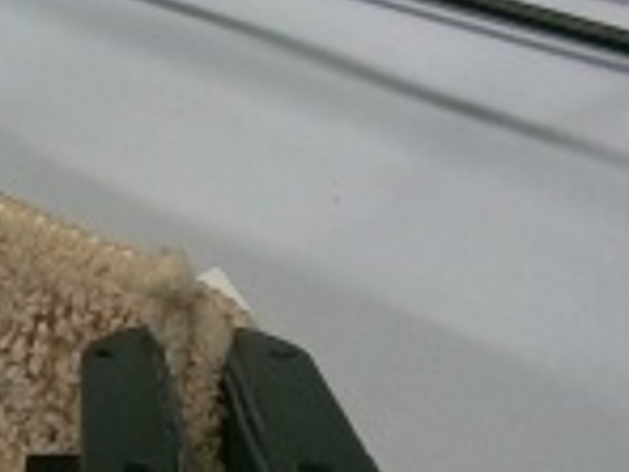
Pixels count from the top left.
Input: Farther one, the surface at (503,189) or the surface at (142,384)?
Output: the surface at (503,189)
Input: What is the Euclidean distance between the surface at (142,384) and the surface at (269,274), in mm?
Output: ~98 mm
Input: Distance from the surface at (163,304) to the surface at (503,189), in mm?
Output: ~103 mm
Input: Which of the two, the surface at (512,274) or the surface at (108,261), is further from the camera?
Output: the surface at (512,274)
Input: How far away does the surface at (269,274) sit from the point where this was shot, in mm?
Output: ~186 mm
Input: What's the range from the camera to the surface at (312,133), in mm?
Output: ~207 mm
